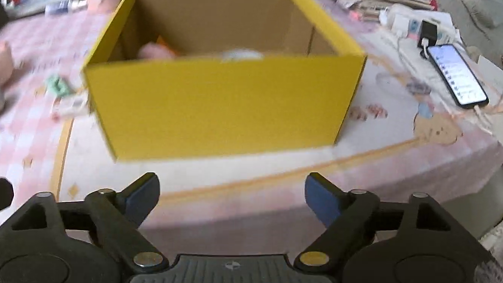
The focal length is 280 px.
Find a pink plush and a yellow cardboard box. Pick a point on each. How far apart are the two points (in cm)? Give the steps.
Pink plush: at (149, 52), depth ≈ 33.5 cm
Yellow cardboard box: at (195, 105), depth ≈ 24.2 cm
Gap across the image ≈ 9.7 cm
Depth gap = 33.5 - 24.2 = 9.3 cm
Total distance = sqrt(gap across the image^2 + depth gap^2) = sqrt(9.7^2 + 9.3^2) = 13.4 cm
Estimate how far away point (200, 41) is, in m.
0.435
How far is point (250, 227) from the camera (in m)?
0.260
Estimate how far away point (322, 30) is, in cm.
30.3
